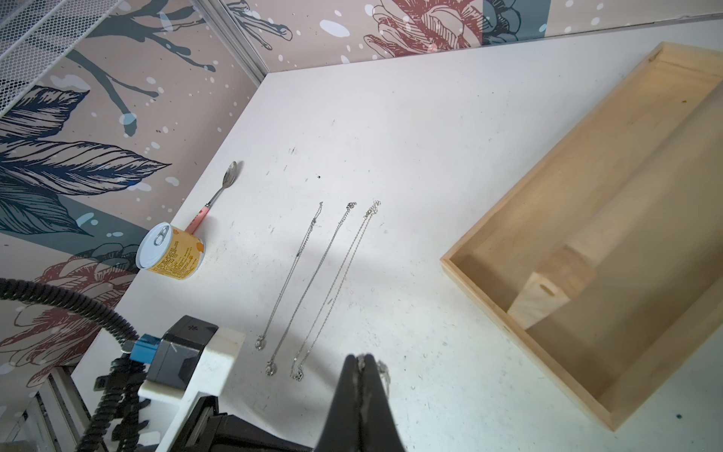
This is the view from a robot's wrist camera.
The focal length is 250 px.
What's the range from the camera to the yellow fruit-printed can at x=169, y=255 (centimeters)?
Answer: 39.4cm
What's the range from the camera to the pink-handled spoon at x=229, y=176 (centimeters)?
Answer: 50.4cm
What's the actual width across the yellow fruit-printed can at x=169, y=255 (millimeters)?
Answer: 98mm
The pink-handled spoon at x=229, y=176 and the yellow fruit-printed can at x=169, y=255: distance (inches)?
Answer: 7.0in
